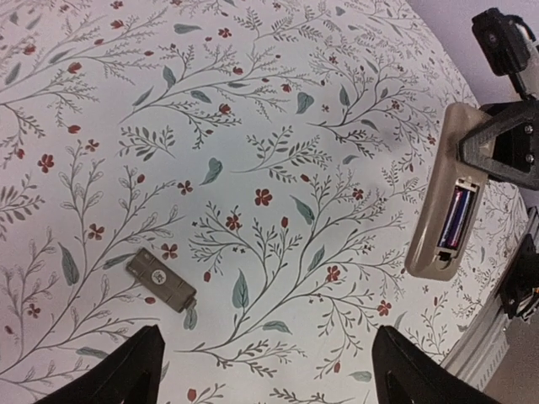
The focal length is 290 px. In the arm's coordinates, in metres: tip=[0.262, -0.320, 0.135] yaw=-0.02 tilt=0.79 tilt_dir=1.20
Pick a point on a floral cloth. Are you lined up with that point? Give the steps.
Floral cloth: pixel (249, 140)
Going straight down, the gripper lands at: (211, 311)
Error right in the picture ≈ 0.028 m
Error up in the picture ≈ 0.152 m
Picture right, in the arm's axes = (cos(yaw), sin(yaw)) = (cos(-0.02), sin(-0.02)) = (1.000, -0.020)
Picture up, in the arm's axes = (-sin(yaw), cos(yaw)) = (0.020, 1.000)
Move = error right × picture right + error up × picture up = 0.028 × (1.000, -0.020) + 0.152 × (0.020, 1.000) = (0.031, 0.151) m
Goal = tip + move = (0.262, -0.320) + (0.031, 0.151) = (0.293, -0.169) m
Length of the move = √(0.031² + 0.151²) = 0.154 m
Lined up (within 0.02 m)? 0.154 ≥ 0.02, so no
